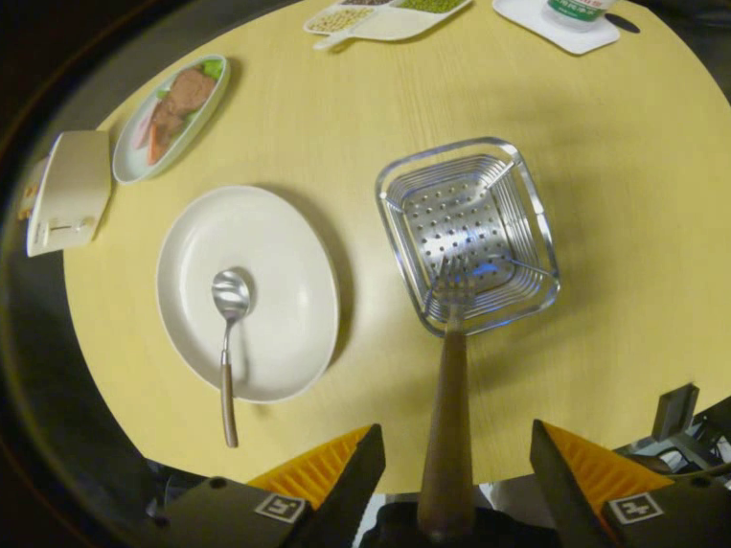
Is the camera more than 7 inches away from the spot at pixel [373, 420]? Yes
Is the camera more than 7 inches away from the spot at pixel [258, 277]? Yes
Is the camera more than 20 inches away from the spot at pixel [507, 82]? No
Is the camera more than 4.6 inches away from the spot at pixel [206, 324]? Yes
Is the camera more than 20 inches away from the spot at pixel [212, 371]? No
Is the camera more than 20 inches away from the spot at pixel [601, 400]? No
